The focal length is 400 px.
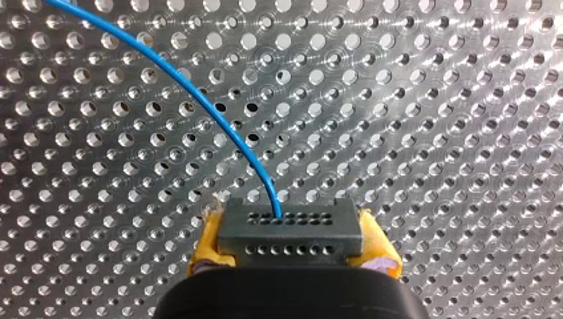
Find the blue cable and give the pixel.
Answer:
(199, 99)

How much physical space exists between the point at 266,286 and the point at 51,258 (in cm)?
27.5

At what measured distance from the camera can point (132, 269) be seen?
0.295 metres

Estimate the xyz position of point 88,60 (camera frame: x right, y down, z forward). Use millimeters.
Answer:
(-114, -65, 236)

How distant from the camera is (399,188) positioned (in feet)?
0.885

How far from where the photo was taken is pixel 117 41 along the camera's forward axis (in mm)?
232

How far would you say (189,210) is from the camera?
276 mm

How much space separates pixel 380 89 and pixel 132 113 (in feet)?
0.503

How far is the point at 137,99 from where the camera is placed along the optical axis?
0.803 feet

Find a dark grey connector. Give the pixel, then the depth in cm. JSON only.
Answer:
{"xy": [290, 233], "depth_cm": 11.0}

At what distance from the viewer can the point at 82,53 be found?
0.768 feet

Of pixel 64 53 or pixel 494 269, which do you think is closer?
pixel 64 53

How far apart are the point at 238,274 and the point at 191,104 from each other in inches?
7.15

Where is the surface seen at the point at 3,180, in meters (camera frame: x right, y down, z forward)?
(-0.186, 0.006, 0.266)

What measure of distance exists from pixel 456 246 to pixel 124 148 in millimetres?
239

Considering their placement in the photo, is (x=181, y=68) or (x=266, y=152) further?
(x=266, y=152)

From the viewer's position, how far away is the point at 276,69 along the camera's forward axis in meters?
0.238

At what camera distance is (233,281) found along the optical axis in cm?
8.1

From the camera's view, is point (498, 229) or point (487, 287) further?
point (487, 287)
